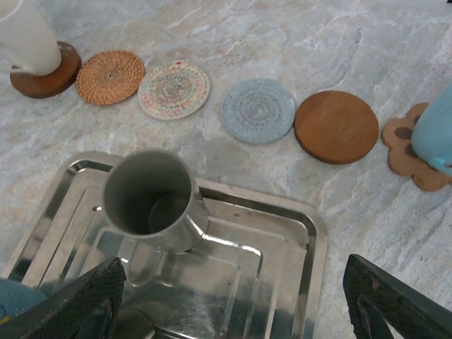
For the metal tray located at x=248, y=282 versus the cork coaster located at x=109, y=79, the deeper object is the cork coaster.
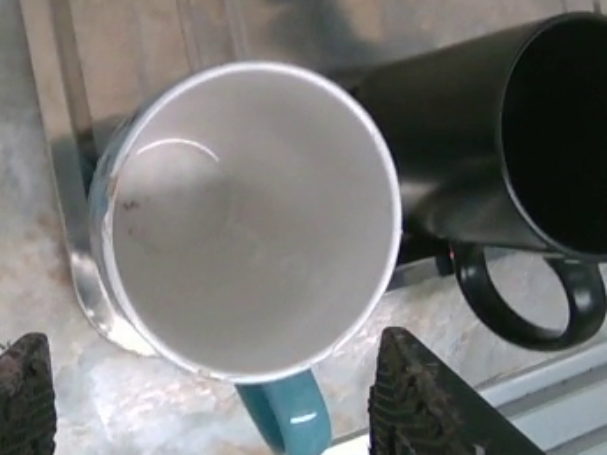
For the cup located at x=247, y=204 versus the teal handle located at x=289, y=415, the deeper object is the cup.
